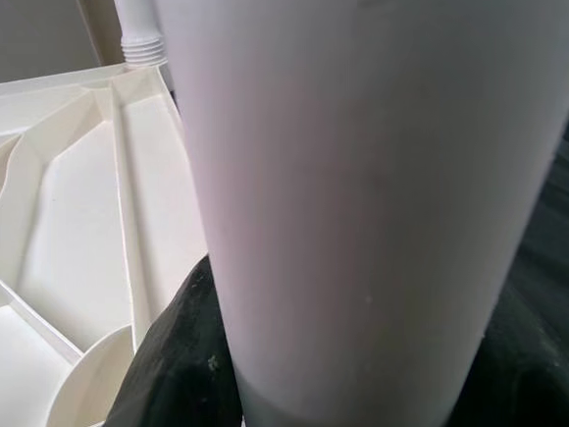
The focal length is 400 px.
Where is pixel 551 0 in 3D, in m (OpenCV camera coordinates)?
(0.026, -0.020, 0.037)

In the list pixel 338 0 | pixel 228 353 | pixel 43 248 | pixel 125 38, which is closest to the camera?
pixel 338 0

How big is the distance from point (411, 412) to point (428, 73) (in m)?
0.05

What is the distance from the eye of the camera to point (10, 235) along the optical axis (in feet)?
0.71

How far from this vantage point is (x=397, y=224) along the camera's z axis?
47 millimetres

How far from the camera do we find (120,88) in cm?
35.0

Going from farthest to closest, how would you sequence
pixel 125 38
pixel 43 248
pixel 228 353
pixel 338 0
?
pixel 125 38 → pixel 43 248 → pixel 228 353 → pixel 338 0

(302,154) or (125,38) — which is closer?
(302,154)

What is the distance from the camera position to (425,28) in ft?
0.12

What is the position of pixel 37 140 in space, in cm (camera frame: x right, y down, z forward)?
(-19.4, -5.7, 31.3)

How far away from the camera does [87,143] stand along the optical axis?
0.31m

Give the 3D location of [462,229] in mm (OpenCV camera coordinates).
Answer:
(23, 2, 49)

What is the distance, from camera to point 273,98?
0.04 metres

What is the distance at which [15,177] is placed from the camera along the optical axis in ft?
0.89

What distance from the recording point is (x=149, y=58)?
1.187 feet

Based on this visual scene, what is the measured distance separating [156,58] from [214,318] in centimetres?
35.8

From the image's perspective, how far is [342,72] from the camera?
1.59 inches

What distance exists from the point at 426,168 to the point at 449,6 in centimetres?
1.6

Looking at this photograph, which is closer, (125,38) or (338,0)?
(338,0)

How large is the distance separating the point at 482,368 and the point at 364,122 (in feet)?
0.14

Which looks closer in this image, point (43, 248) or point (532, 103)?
point (532, 103)

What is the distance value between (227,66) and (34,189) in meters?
0.26

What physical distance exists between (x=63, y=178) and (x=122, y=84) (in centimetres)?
12.3
